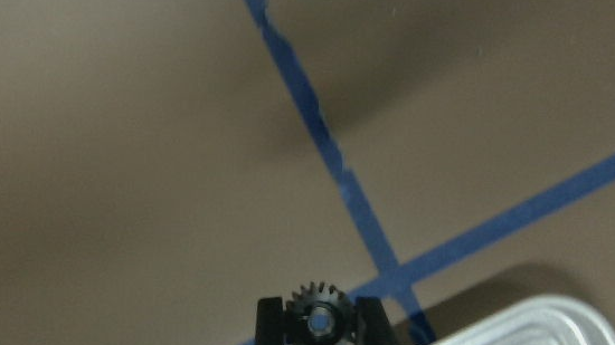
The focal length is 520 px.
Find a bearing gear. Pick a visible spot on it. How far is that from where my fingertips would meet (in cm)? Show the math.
Where the fingertips would meet: at (319, 332), depth ≈ 16.0 cm
Bearing gear: at (319, 312), depth ≈ 14.7 cm
Ahead = object depth - fingertip depth = 14.7 - 16.0 = -1.3 cm
Right of the fingertips ≈ -0.1 cm
Down from the fingertips ≈ -1.1 cm
Straight-line distance = sqrt(ahead^2 + right^2 + down^2) = sqrt((-1.3)^2 + (-0.1)^2 + (-1.1)^2) = 1.7 cm
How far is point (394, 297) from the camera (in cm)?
22.8
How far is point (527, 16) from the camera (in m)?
0.22
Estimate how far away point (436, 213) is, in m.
0.23
